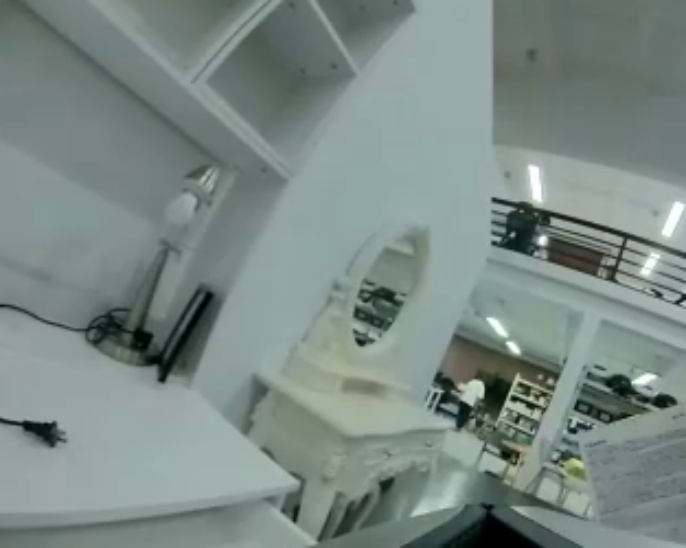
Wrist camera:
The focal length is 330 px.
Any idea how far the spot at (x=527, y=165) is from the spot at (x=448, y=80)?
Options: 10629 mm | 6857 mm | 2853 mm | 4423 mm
4423 mm

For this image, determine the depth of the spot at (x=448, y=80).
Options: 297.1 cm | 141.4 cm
141.4 cm

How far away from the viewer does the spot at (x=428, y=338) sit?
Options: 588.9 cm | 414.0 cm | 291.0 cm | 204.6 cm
204.6 cm

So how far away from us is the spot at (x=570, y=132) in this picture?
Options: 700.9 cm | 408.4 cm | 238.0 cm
408.4 cm

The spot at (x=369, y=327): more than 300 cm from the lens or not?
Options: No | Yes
No

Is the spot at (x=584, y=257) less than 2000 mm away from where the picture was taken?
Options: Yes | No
No

